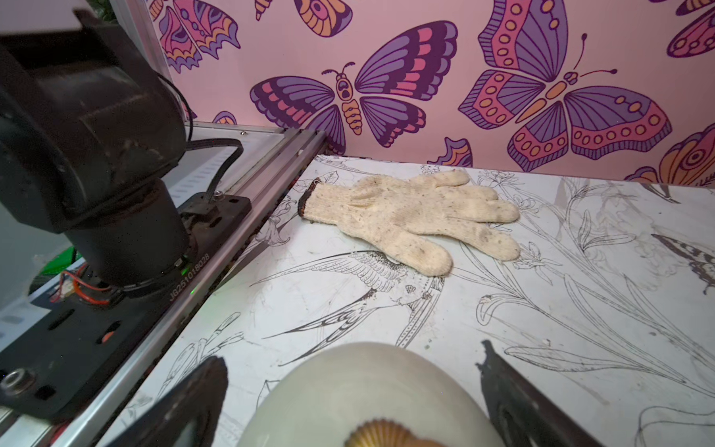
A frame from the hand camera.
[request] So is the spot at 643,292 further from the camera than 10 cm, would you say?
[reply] yep
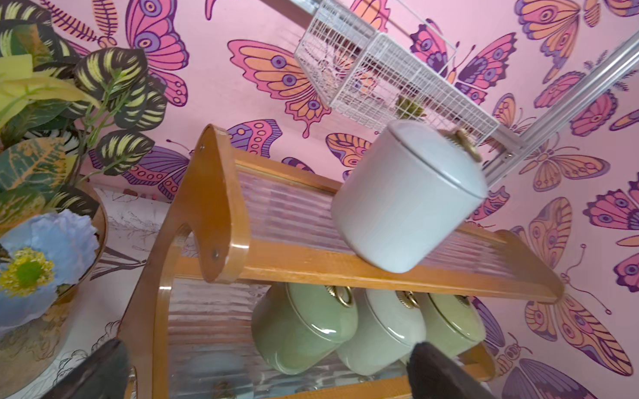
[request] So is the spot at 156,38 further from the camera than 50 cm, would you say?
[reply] nope
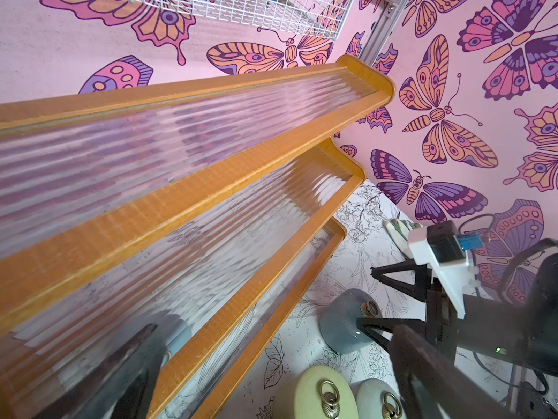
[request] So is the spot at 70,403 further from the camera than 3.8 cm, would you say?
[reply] yep
